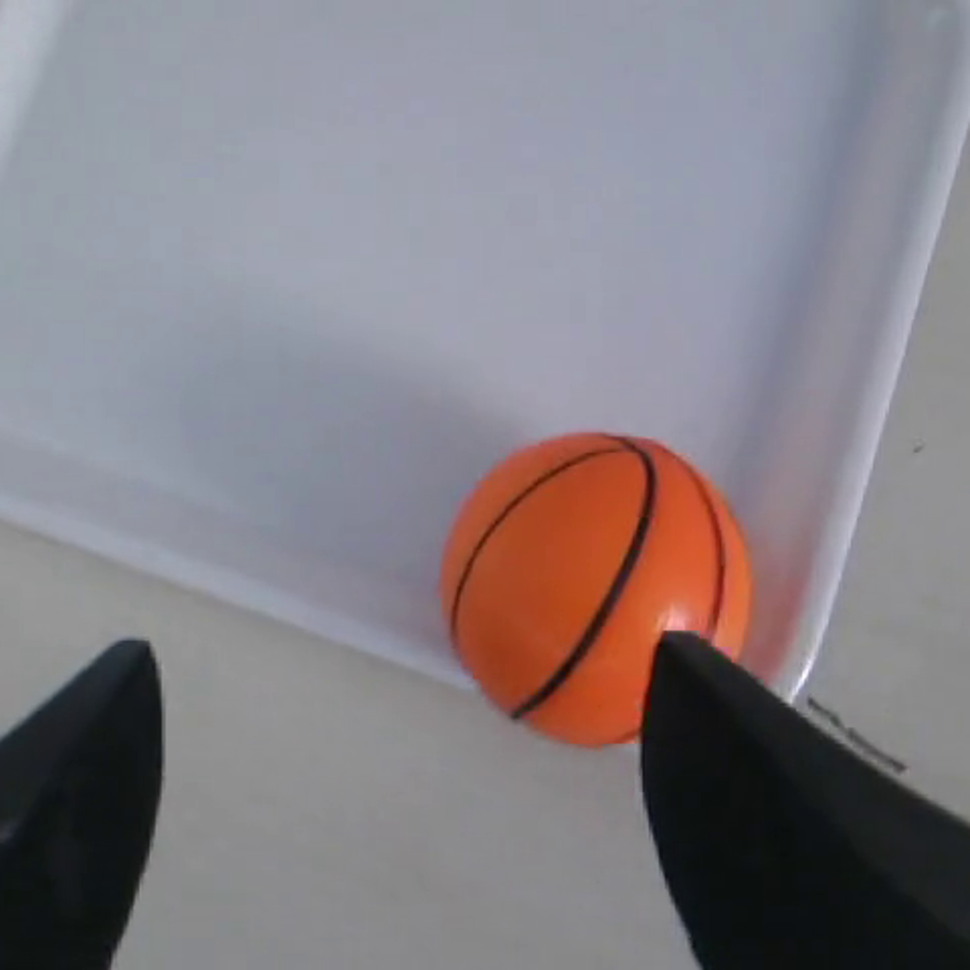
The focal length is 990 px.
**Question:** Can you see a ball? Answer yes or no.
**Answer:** Yes.

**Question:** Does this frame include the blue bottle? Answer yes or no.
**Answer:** No.

